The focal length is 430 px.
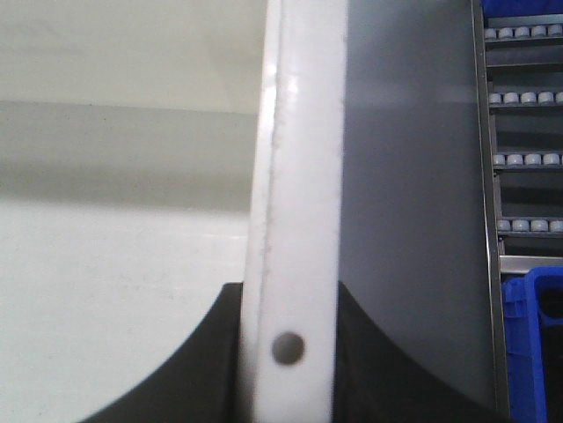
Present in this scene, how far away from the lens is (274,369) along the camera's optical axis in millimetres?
77

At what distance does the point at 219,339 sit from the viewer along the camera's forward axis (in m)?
0.089

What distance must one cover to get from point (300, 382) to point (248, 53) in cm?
17.7

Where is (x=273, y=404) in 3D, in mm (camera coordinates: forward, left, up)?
(76, 1, -36)

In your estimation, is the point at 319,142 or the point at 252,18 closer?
the point at 319,142

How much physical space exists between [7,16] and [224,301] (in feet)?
0.773

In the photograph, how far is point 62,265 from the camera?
28.2 centimetres

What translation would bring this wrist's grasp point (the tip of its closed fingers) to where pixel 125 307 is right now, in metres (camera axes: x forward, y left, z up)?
(0.155, 0.098, -0.039)

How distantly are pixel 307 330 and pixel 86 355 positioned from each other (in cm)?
24.7

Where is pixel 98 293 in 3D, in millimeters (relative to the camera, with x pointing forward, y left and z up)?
(275, 115, -61)

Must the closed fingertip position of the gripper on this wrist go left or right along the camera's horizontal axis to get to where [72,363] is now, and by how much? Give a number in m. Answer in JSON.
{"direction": "left", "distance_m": 0.134}

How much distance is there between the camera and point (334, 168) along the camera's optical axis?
8.9cm

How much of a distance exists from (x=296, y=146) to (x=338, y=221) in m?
0.018

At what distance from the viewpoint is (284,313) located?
0.081 meters

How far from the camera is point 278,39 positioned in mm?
95

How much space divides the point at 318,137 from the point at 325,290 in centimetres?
3.1

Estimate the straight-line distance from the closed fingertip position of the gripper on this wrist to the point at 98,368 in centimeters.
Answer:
21.5

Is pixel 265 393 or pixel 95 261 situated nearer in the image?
pixel 265 393

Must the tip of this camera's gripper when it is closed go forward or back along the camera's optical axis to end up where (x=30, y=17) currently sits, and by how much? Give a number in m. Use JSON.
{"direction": "forward", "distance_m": 0.127}

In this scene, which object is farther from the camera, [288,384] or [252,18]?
[252,18]

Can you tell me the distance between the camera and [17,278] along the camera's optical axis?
0.291 metres

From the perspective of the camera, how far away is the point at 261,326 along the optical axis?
7.8 cm

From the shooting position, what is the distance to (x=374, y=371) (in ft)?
0.272

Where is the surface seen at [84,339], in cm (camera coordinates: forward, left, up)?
(27.4, 12.2, -8.9)

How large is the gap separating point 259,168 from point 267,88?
1.8 cm
